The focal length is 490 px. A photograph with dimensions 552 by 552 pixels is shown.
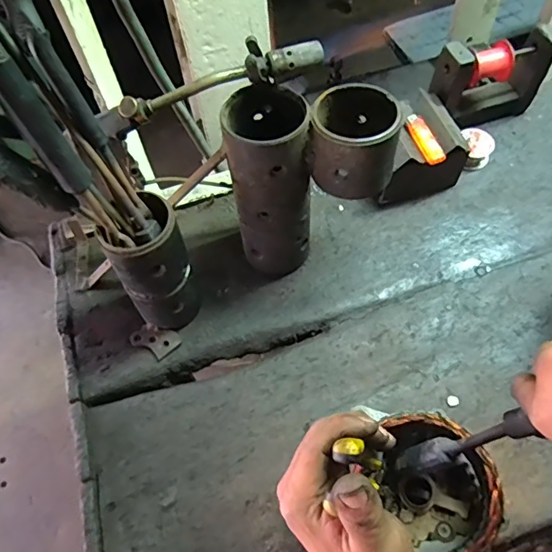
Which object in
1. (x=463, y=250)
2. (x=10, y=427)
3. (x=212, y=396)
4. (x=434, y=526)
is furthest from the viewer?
(x=10, y=427)

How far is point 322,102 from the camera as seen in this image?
49.1 cm

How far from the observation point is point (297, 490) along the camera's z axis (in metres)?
0.324

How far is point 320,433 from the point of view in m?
0.335

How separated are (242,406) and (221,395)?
2.9cm

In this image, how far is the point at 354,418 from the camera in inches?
13.22

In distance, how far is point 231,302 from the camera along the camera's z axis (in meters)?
0.624

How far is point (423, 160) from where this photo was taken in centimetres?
63.8

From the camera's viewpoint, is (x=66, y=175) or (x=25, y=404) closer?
(x=66, y=175)

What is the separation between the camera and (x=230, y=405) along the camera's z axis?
1.889 feet

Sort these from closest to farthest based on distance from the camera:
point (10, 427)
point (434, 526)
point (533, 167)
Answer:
point (434, 526) < point (533, 167) < point (10, 427)

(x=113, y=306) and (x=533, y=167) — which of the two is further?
(x=533, y=167)

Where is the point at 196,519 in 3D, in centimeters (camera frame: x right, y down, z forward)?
(-8.4, 25.6, 51.2)

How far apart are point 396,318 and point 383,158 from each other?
0.726ft

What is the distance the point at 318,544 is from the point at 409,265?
41.2cm

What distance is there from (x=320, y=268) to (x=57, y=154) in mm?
363

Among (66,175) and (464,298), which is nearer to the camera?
(66,175)

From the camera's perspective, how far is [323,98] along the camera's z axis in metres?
0.486

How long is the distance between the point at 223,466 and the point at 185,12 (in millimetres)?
586

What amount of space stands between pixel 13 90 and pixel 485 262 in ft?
1.845

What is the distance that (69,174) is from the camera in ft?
1.373

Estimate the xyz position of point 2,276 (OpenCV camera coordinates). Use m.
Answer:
(-0.991, 0.001, 1.763)

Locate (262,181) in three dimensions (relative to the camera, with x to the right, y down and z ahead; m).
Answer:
(-0.014, -0.097, 0.503)
